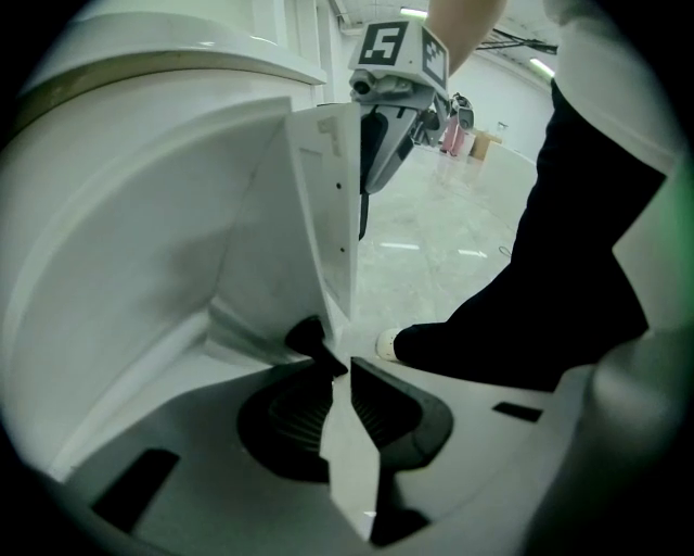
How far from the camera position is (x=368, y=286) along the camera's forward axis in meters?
0.774

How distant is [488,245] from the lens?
95.7 centimetres

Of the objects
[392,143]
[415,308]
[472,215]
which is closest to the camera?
[392,143]

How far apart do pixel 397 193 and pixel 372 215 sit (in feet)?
1.402

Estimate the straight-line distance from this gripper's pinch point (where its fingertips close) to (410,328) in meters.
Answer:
0.546

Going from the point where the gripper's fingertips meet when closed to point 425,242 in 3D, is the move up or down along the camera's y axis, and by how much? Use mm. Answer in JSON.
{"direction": "up", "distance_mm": 273}

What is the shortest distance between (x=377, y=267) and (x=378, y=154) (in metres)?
0.713

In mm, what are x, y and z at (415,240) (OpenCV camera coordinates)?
(440, -232, 959)

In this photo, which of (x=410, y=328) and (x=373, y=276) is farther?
(x=373, y=276)

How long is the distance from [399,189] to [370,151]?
1.420m

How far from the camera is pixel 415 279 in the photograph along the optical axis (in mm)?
800

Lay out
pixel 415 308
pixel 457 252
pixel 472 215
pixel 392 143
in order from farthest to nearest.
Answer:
1. pixel 472 215
2. pixel 457 252
3. pixel 415 308
4. pixel 392 143

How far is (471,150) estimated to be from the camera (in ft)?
7.381

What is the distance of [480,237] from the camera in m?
1.006

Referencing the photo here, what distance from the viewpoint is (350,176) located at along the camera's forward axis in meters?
0.128

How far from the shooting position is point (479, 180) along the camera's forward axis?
5.571ft

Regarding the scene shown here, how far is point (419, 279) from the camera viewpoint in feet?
2.626

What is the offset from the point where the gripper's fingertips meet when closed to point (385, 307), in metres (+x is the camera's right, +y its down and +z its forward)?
(0.172, 0.082, 0.602)

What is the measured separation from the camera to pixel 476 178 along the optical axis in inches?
68.15

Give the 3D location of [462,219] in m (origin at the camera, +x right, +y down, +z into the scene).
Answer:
(0.940, -0.465, 1.109)

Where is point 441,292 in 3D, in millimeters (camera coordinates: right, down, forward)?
(489, 76, 756)

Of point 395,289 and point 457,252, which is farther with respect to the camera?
point 457,252

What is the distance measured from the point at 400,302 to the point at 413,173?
163.8cm

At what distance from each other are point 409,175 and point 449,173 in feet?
2.402

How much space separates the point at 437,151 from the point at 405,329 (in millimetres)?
3513
